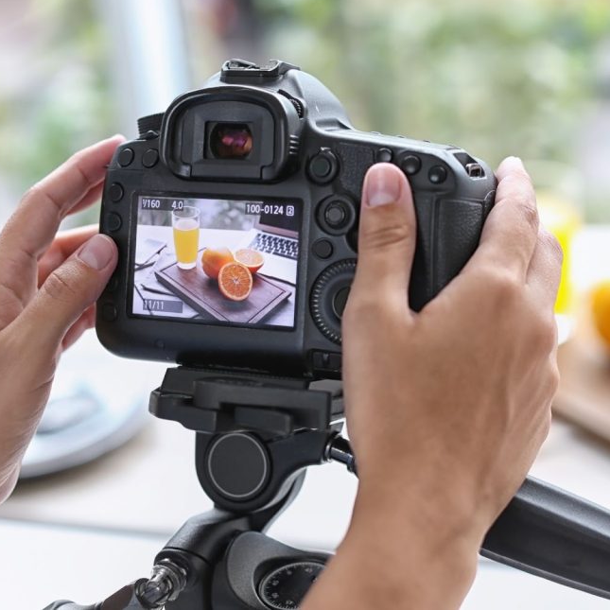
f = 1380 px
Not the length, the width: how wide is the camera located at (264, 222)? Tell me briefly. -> 16.4 cm, roughly.
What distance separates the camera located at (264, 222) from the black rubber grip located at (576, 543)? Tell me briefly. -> About 18.9 cm apart.
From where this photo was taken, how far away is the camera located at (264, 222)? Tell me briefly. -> Close to 59.7 cm.
